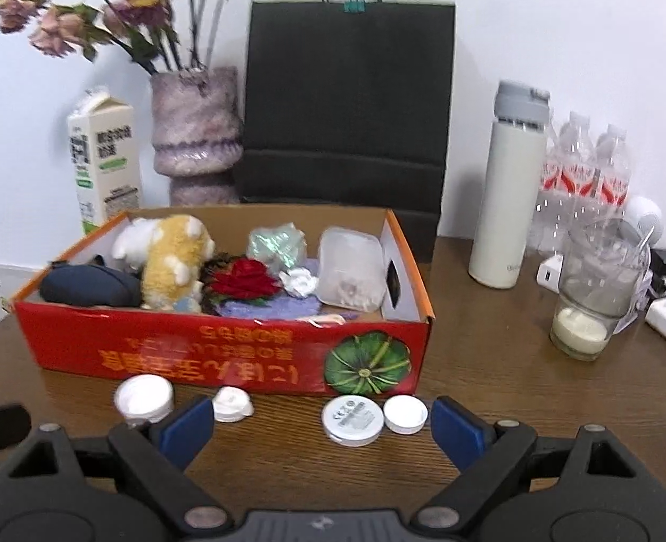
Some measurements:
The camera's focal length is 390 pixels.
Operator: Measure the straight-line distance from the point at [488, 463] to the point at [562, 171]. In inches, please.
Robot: 21.2
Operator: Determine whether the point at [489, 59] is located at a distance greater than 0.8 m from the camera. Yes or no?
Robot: no
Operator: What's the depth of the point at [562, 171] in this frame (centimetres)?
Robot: 48.3
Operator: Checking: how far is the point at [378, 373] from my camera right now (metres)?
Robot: 0.264
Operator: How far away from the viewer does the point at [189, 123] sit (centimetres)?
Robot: 46.4
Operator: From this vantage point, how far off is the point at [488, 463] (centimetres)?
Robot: 7.0
